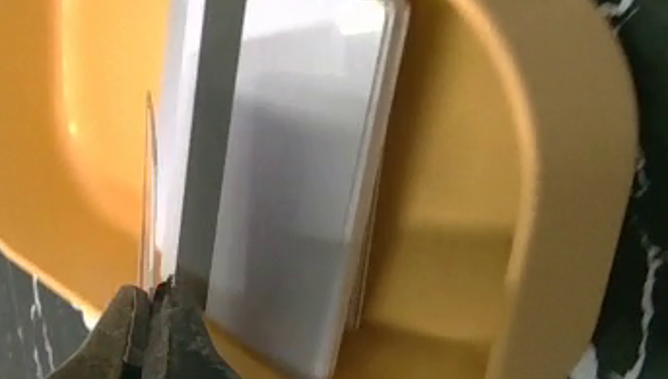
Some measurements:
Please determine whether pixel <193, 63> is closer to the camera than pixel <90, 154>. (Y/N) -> Y
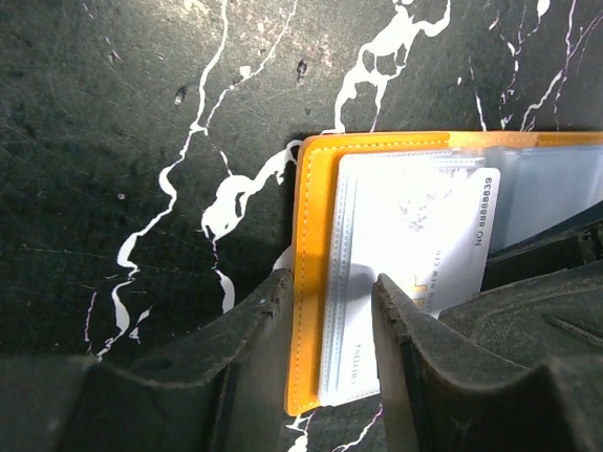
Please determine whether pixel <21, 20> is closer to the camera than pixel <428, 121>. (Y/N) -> Y
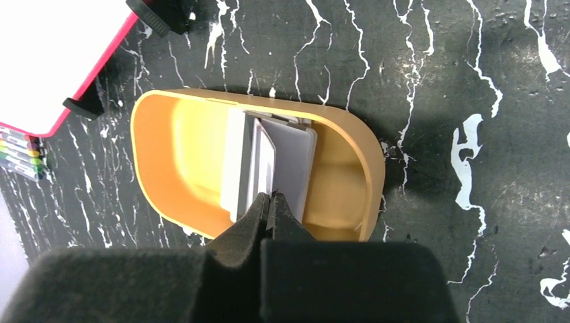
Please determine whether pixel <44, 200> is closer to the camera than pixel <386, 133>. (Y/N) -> N
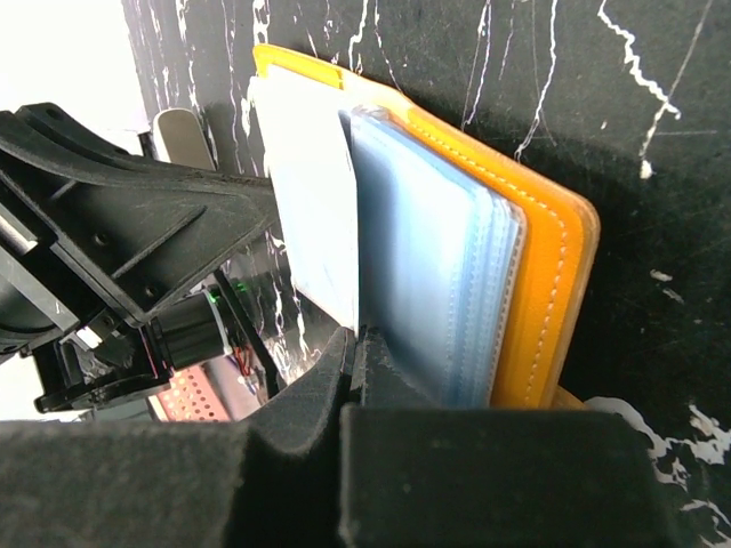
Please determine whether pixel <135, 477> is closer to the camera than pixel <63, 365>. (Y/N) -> Y
